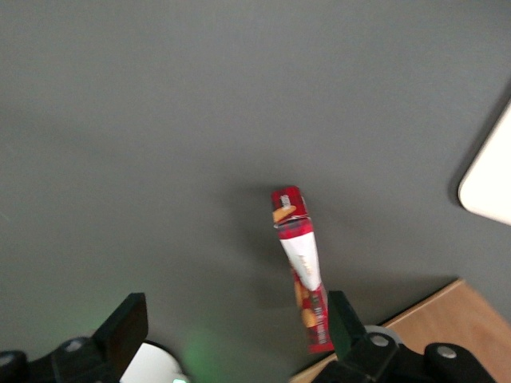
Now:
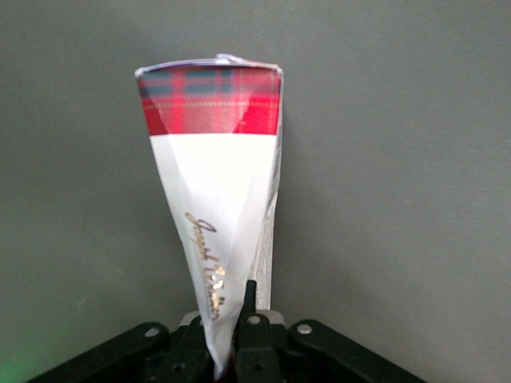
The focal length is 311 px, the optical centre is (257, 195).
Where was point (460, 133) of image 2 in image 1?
[375, 178]
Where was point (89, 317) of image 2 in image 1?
[239, 299]
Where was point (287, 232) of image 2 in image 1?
[318, 236]
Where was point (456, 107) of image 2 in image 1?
[370, 169]
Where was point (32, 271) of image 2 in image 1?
[208, 288]
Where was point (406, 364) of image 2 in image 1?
[387, 273]
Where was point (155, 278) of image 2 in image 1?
[265, 273]
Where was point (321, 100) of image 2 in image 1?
[315, 183]
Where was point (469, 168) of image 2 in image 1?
[384, 189]
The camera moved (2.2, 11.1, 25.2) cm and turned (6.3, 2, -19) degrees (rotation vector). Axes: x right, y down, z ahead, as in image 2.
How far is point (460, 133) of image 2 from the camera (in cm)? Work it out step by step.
Same point in image 1: (375, 178)
Lens distortion: small
Without the rotation = (375, 178) rotated by (-6.3, -2, 19) degrees = (357, 249)
Parallax in y = 249 - 133 = 116 px
Pixels from centre = 249 - 195 = 54 px
Depth = (focal length · move down - pixels from centre · move ahead) / parallax = (311 · 11.1 - 54 · 25.2) / 116 = (3452.1 - 1360.8) / 116 = 2091.3 / 116 = 18.0 cm
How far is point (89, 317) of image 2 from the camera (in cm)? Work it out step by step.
Same point in image 1: (239, 299)
Lens distortion: small
Without the rotation = (239, 299) rotated by (-6.3, -2, 19) degrees = (187, 324)
Parallax in x = 187 - 89 = 98 px
Pixels from centre = 187 - 257 = -70 px
Depth = (focal length · move right - pixels from centre · move ahead) / parallax = (311 · 2.2 - (-70) · 25.2) / 98 = (684.2 - (-1764)) / 98 = 2448.2 / 98 = 25.0 cm
